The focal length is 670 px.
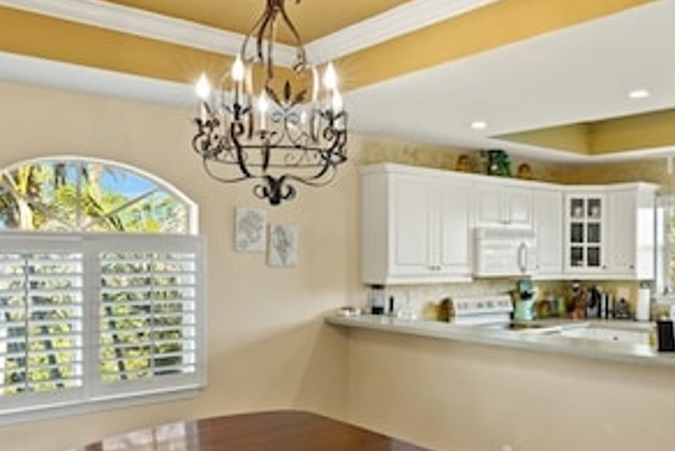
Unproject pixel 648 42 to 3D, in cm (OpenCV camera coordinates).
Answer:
(131, -77, 274)

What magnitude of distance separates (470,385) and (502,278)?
200cm

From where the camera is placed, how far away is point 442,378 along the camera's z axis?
419 cm

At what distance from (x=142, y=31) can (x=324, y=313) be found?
225 cm

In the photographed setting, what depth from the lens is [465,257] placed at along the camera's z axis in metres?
5.34

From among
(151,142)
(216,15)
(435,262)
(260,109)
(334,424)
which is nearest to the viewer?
(260,109)

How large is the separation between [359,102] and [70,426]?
8.14ft

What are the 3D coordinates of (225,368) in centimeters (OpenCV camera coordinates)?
(-70, 93, 443)

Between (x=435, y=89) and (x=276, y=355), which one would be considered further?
(x=276, y=355)

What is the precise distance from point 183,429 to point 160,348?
135 centimetres

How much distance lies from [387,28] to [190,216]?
177 centimetres

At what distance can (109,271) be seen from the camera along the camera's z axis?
4066 millimetres

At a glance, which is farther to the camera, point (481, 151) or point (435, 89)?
point (481, 151)

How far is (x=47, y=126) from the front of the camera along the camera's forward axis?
396 cm

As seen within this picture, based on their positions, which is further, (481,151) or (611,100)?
(481,151)

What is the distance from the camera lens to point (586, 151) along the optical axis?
5894 millimetres

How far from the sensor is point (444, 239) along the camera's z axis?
519 cm

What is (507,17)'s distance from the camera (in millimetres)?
2886

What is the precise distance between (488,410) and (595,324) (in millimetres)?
2341

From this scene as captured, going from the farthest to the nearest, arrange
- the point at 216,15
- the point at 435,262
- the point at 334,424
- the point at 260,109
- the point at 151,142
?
the point at 435,262 → the point at 151,142 → the point at 216,15 → the point at 334,424 → the point at 260,109

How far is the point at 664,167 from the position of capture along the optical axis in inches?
231

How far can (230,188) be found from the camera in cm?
449

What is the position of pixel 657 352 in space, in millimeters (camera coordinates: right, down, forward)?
(1557, 616, 3078)
